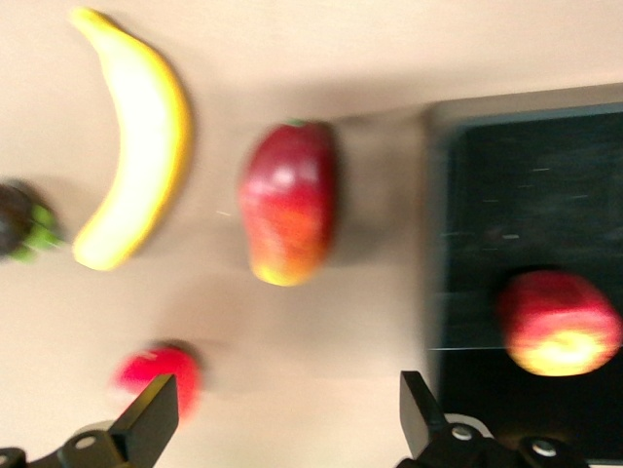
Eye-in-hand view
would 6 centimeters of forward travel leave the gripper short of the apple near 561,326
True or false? True
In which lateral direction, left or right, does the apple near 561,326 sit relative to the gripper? For the apple near 561,326, it's right.
